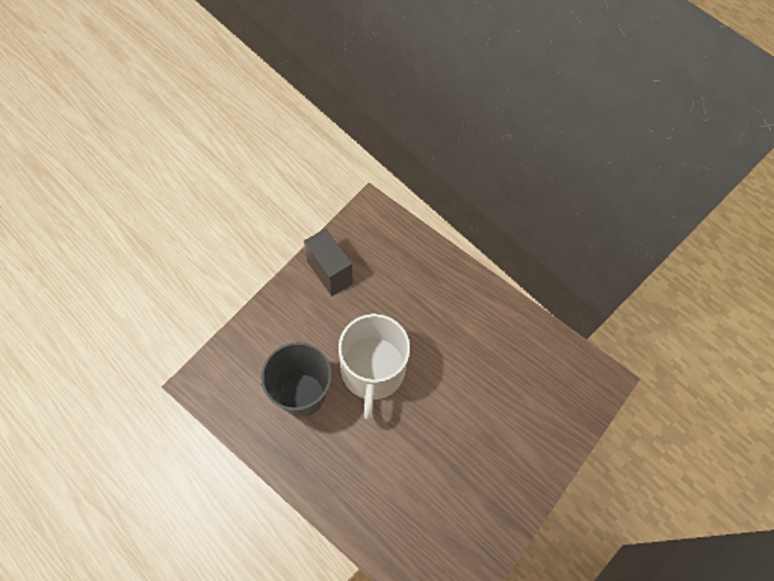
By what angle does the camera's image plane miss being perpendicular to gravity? 24°
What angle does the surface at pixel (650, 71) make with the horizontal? 90°
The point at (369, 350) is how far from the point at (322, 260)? 0.137 meters
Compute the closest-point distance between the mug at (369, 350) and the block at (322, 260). 0.076 meters
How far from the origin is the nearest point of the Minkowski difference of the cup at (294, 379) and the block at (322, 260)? 0.108 meters
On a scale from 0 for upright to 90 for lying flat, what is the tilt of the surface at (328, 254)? 90°
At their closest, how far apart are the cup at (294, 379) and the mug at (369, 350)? 0.016 meters
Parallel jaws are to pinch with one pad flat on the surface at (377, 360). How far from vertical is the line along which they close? 0°
